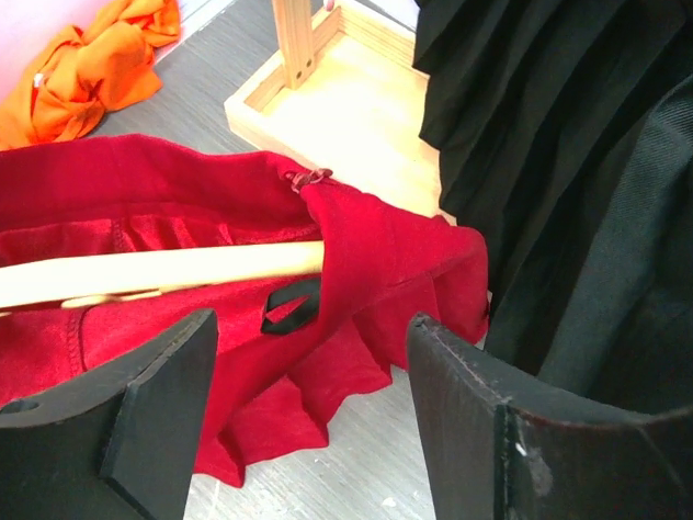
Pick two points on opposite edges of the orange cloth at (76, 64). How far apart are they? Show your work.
Real span ≈ 11.6 cm
Edge pixels: (58, 34), (105, 112)
Span in pixels = sqrt((105 - 58)^2 + (112 - 34)^2) = 91 px
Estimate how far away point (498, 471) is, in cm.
7.5
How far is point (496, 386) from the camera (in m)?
0.086
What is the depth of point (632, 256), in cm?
20.1
